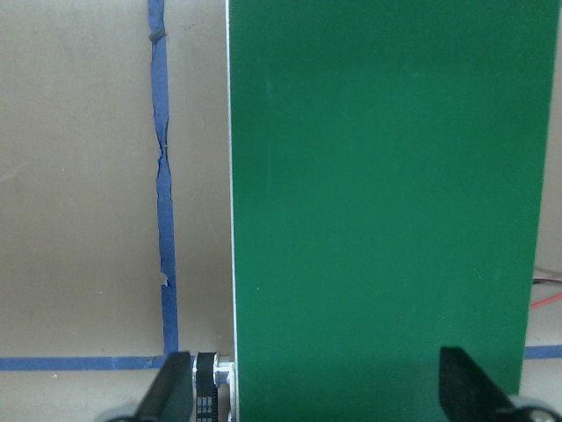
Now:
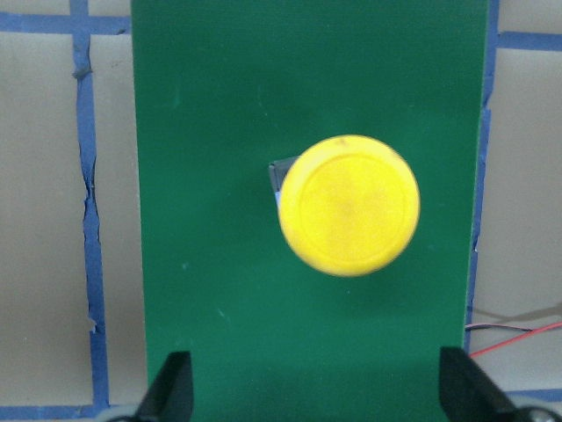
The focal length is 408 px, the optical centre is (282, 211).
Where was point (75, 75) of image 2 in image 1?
[150, 38]
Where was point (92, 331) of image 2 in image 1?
[164, 285]
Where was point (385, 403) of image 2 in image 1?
[456, 342]
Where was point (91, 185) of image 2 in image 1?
[164, 145]
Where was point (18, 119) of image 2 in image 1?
[96, 81]
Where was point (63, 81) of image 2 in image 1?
[139, 44]
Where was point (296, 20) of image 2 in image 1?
out of view
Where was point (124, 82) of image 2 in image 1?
[196, 44]
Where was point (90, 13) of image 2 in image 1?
out of view
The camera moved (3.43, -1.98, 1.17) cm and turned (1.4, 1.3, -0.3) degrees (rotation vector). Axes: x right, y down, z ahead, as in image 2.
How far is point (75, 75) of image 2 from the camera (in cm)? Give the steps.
Match in image 1: (150, 38)
Lens distortion: small
Without the rotation = (150, 38) rotated by (-1.4, -1.3, 0.3) degrees = (142, 48)
Disparity in x = 142 - 75 = 67 px
Pixels from centre = 142 - 282 = -140 px
Depth = (focal length * move right - pixels from centre * move ahead) / disparity = (408 * 3.43 - (-140) * 1.17) / 67 = (1399.44 - (-163.8)) / 67 = 1563.24 / 67 = 23.3 cm
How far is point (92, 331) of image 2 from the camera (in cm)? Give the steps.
Match in image 1: (164, 285)
Lens distortion: small
Without the rotation = (164, 285) rotated by (-1.4, -1.3, 0.3) degrees = (153, 295)
Disparity in x = 153 - 92 = 61 px
Pixels from centre = 153 - 282 = -129 px
Depth = (focal length * move right - pixels from centre * move ahead) / disparity = (408 * 3.43 - (-129) * 1.17) / 61 = (1399.44 - (-150.93)) / 61 = 1550.37 / 61 = 25.4 cm
